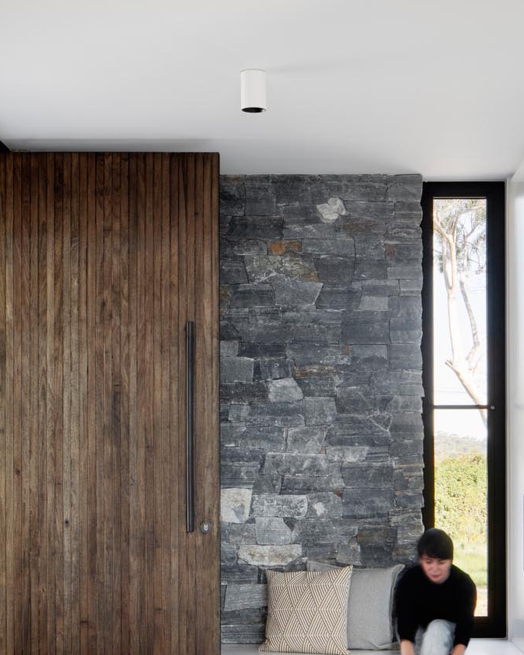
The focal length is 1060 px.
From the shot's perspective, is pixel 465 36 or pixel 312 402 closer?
pixel 465 36

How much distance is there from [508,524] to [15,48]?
3.23 meters

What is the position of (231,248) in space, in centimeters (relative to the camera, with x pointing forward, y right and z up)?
(536, -15, 39)

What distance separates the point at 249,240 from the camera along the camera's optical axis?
5364 millimetres

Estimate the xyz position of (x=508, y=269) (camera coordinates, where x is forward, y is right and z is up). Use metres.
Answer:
(5.32, 1.23, 0.29)

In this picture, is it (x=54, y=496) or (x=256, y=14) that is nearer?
(x=256, y=14)

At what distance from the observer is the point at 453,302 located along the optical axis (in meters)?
5.50

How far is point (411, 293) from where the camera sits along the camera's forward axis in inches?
210

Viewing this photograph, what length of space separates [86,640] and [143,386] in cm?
114

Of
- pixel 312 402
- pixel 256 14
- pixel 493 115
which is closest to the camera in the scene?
pixel 256 14

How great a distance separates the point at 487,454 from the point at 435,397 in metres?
0.40

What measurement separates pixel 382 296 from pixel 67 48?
7.24 ft

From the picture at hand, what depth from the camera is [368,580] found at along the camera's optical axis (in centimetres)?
508

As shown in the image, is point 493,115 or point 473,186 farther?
point 473,186

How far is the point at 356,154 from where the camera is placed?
5008mm

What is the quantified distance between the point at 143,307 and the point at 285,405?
967 mm

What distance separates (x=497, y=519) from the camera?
5379 mm

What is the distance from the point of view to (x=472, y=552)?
539 cm

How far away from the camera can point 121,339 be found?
4731 millimetres

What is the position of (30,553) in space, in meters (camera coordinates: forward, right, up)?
(4.66, -1.02, -1.00)

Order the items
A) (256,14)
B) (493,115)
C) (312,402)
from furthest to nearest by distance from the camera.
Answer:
(312,402), (493,115), (256,14)

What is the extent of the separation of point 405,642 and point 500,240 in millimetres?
2115

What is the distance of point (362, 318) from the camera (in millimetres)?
5322
